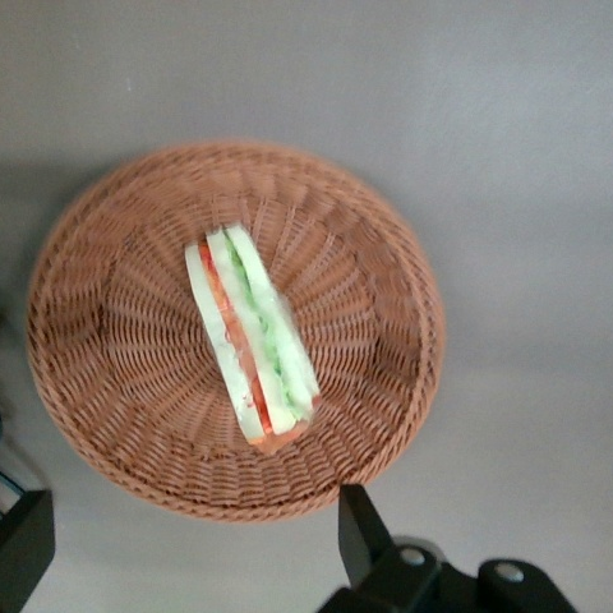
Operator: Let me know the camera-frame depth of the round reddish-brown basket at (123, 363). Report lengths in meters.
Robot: Roughly 0.40 m
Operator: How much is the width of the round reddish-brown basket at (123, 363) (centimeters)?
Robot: Roughly 29 cm
